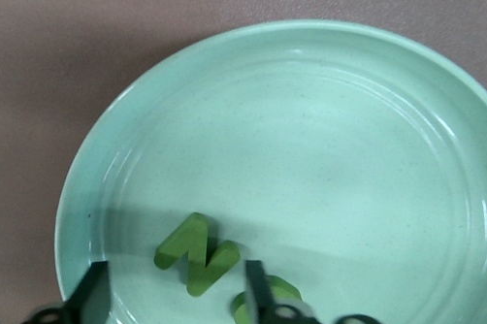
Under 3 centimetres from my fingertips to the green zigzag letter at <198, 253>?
Yes.
